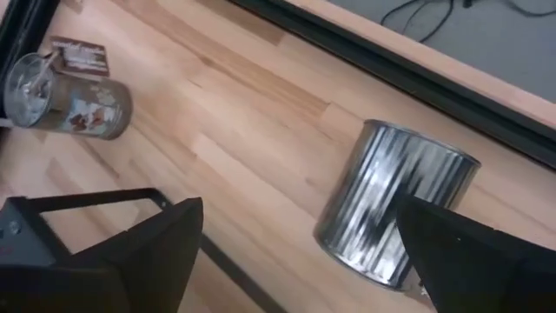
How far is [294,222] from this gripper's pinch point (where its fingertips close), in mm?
159

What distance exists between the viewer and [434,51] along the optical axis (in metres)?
0.224

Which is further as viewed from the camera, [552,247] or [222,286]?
[222,286]

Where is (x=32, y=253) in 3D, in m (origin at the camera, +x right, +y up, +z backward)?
(-0.160, -0.063, -0.184)

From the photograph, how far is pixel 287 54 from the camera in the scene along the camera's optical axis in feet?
0.901

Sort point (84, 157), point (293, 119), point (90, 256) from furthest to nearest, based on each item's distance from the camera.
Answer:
point (84, 157)
point (293, 119)
point (90, 256)

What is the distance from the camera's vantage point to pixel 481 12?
2.754 ft

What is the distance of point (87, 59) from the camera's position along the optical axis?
29.1cm

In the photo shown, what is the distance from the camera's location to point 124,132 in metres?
0.348

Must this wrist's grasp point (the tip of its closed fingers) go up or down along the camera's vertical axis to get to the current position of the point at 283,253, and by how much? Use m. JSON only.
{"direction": "down", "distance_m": 0.071}

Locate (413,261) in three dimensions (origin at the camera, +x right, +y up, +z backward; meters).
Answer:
(0.047, -0.035, -0.096)

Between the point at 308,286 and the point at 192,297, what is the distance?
132 mm

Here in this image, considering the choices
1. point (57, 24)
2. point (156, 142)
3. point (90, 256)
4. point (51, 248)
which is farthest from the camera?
point (57, 24)

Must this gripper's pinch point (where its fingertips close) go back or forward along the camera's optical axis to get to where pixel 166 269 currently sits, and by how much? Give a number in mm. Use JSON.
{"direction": "back", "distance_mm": 32}

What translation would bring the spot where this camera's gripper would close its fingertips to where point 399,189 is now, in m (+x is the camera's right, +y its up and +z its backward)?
(0.062, 0.000, -0.055)

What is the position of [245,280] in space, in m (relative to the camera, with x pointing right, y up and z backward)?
(-0.030, -0.121, -0.277)

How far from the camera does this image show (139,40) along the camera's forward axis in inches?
13.72

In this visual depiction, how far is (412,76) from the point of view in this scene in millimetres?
218

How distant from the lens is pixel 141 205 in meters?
0.331

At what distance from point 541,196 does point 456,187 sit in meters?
0.091

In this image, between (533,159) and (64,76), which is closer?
(533,159)

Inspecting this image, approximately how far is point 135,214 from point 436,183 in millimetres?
315

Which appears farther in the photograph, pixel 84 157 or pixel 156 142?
pixel 84 157

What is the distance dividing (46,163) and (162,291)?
0.443 metres

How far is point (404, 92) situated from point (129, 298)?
9.36 inches

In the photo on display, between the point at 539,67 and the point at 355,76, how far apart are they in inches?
34.73

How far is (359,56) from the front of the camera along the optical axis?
236 millimetres
